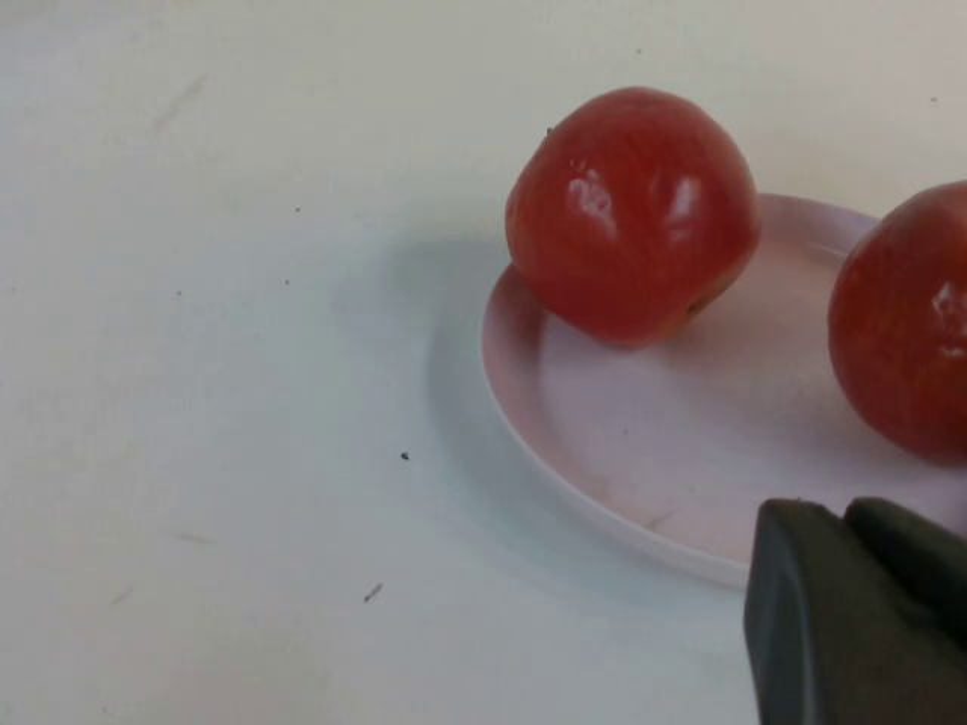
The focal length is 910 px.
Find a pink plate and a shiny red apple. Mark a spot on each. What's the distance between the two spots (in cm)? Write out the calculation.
Pink plate: at (667, 438), depth ≈ 29.2 cm
Shiny red apple: at (632, 219), depth ≈ 27.4 cm
Difference in the image plane ≈ 6.8 cm
Depth difference = 29.2 - 27.4 = 1.8 cm
Distance = sqrt(difference in the image plane^2 + depth difference^2) = sqrt(6.8^2 + 1.8^2) = 7.0 cm
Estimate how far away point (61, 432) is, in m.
0.300
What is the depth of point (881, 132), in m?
0.450
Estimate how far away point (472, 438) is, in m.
0.297
